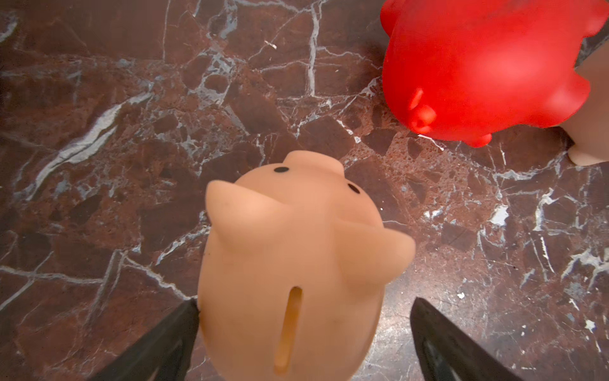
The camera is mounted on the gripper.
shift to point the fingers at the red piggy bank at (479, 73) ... 9.6 centimetres to the right and 8.8 centimetres up
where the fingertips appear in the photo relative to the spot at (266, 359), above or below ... above
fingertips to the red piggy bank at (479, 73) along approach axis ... 6.8 centimetres
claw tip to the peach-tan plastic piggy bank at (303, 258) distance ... 3.1 centimetres
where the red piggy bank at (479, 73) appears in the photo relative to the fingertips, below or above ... above
